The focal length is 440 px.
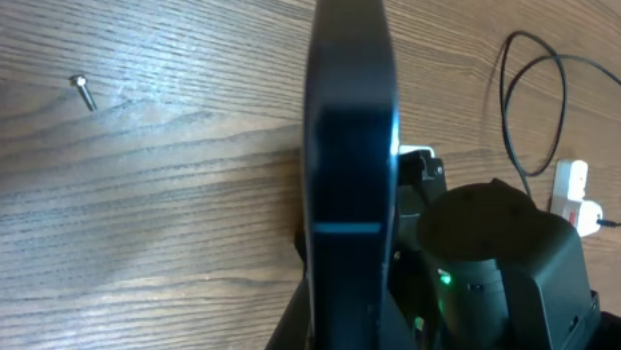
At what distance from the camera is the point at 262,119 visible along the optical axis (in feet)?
1.12

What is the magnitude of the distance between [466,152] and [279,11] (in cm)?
27.8

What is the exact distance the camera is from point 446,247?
0.627 ft

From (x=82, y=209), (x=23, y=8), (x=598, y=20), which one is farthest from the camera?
(x=598, y=20)

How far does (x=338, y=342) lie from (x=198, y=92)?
0.27 m

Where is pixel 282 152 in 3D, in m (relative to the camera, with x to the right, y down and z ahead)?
(-0.022, -0.018, 0.356)

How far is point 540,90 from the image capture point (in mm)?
563

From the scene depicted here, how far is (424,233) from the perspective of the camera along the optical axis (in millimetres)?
203

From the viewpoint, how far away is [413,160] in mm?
293

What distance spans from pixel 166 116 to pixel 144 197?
0.06 meters

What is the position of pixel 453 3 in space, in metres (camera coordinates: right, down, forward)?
(0.152, -0.183, 0.441)

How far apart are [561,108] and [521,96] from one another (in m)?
0.12

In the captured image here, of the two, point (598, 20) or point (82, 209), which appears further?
point (598, 20)

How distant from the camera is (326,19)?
6.2 centimetres

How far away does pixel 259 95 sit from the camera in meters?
0.34

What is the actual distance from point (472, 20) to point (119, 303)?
430 mm

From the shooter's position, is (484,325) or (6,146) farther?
(6,146)

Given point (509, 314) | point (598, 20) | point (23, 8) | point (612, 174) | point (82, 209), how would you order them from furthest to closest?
1. point (612, 174)
2. point (598, 20)
3. point (82, 209)
4. point (23, 8)
5. point (509, 314)

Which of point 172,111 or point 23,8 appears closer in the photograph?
point 23,8

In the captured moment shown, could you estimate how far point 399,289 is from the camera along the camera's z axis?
27.1cm

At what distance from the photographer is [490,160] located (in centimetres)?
52.1

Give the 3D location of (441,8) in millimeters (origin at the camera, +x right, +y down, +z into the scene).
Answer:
(136, -173, 431)

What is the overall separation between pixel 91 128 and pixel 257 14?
0.455 ft
